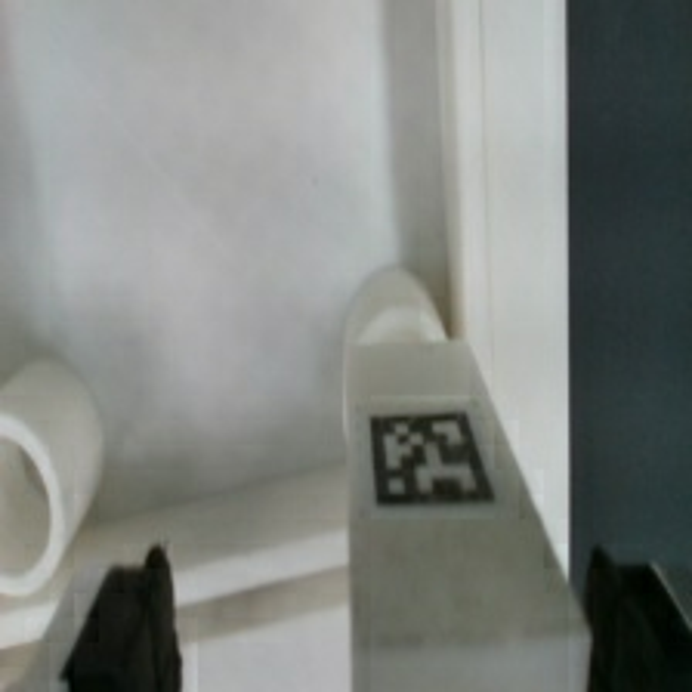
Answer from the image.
Prompt: Which lies at the greater depth: pixel x=520, y=227 or pixel x=125, y=529? Tell me briefly.
Response: Pixel x=125, y=529 is further away.

Prompt: So which is further, pixel x=38, y=464 or pixel x=159, y=353? Tell me briefly.
Response: Farther: pixel x=159, y=353

Prompt: please estimate depth for pixel x=579, y=579
Tell me briefly.
Response: Roughly 18.1 centimetres from the viewpoint.

Prompt: Is it more than 35 centimetres from the camera to pixel x=227, y=233? Write 1 for yes and 0 for no.
Response: 0

Prompt: please estimate depth for pixel x=245, y=261
Tell me briefly.
Response: Roughly 15.8 centimetres.

